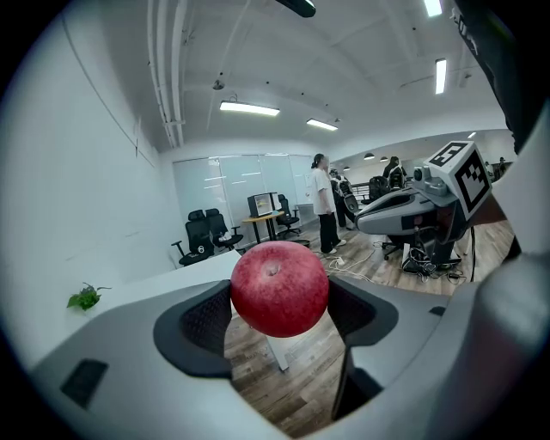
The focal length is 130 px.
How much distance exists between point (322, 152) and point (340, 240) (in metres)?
4.057

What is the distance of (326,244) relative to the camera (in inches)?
82.09

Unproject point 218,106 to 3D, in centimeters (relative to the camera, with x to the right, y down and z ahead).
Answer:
(-129.6, -248.0, 218.3)

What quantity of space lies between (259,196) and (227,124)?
214.9 centimetres

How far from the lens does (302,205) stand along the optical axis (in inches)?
145.83

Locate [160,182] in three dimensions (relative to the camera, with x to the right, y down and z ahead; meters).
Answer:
(-2.305, -0.697, 1.987)

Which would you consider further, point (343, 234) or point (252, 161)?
point (252, 161)

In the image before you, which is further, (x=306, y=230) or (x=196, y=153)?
(x=306, y=230)

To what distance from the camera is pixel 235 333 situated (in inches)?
36.56

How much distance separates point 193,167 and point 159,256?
2049 mm

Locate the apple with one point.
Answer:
[280,289]

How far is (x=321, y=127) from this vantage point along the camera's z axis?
4.321 metres

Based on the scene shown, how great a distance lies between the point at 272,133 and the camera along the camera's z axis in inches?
138.93

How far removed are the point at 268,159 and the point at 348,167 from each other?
13.527ft

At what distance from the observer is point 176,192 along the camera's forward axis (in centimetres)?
235.3

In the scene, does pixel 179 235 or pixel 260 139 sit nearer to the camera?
pixel 179 235

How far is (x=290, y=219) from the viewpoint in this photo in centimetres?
342.4

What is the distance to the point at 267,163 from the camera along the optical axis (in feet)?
11.516
